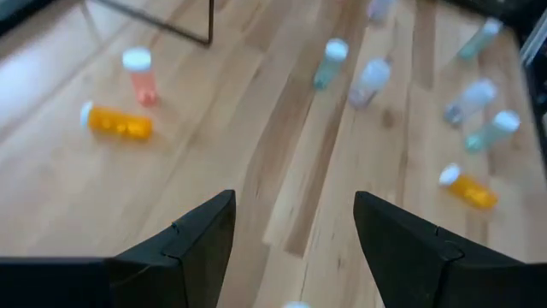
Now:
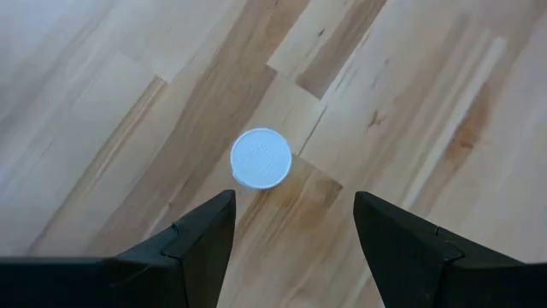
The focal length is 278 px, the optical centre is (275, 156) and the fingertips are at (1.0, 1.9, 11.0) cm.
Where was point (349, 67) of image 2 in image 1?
[314, 229]
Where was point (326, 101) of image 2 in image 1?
[306, 258]
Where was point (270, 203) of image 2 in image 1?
out of view
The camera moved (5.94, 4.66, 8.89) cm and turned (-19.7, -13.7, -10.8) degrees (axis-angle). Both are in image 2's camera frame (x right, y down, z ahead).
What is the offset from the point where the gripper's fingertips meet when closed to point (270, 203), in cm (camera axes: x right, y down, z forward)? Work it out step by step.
Same point in image 1: out of view, so can't triangulate
Estimated depth ≈ 17.9 cm
Right of the camera = (x - centre x) * depth / focal length = (270 - 275) * 17.9 / 278 = -0.3 cm
Down from the camera = (y - centre y) * depth / focal length = (203 - 156) * 17.9 / 278 = 3.0 cm
Offset = (right, down, depth) - fingertips = (-0.3, 3.0, 17.9) - (1.0, 1.9, 11.0) = (-1.3, 1.1, 6.9) cm
Is that point where the fingertips would close? no
